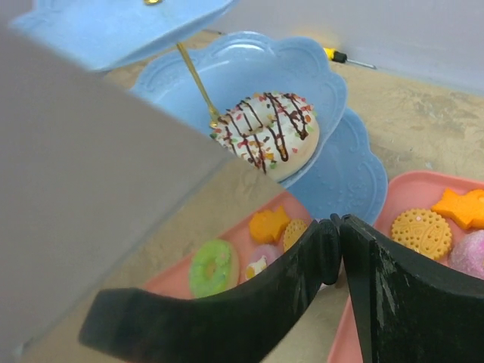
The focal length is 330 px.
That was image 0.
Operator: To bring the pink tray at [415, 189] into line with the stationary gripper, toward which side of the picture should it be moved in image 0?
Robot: Left.
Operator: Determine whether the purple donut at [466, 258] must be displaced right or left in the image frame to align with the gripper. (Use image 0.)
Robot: Left.
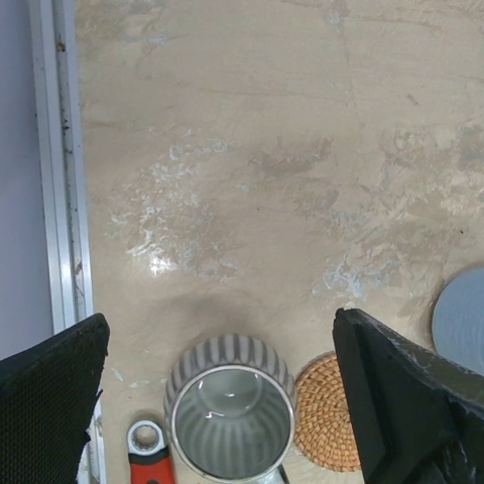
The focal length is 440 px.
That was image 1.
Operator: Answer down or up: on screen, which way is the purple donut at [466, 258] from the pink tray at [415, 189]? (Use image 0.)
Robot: Down.
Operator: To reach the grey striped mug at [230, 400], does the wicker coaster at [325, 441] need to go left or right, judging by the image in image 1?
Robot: Left.
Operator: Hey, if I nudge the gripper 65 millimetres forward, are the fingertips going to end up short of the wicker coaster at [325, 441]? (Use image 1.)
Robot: No.
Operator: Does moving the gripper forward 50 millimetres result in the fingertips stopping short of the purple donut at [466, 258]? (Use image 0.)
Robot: No.
